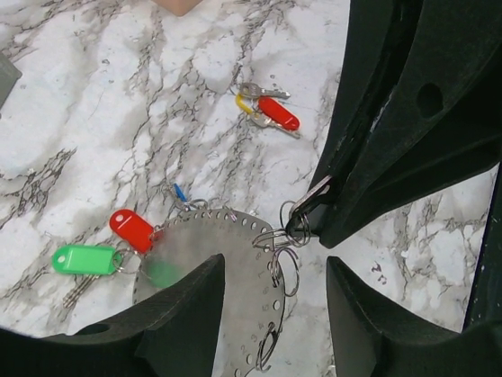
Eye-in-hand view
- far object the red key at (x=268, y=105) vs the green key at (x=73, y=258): The red key.
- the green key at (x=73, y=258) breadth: 0.021 m.
